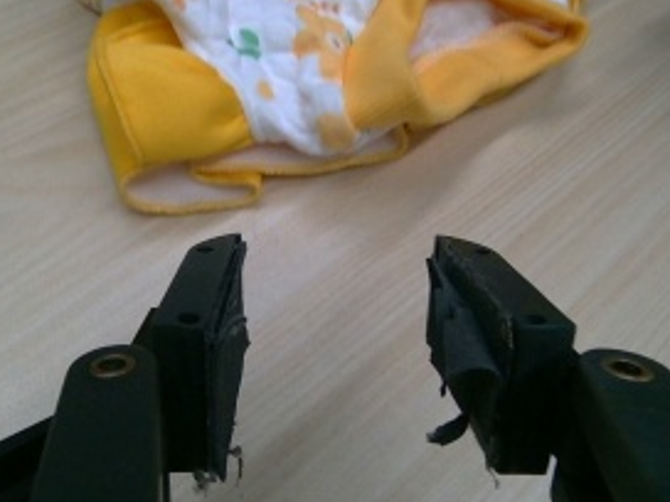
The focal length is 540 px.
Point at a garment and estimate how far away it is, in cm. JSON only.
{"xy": [277, 62], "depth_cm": 17.7}
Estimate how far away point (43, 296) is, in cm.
15.4
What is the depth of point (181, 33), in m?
0.177
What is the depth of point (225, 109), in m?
0.165
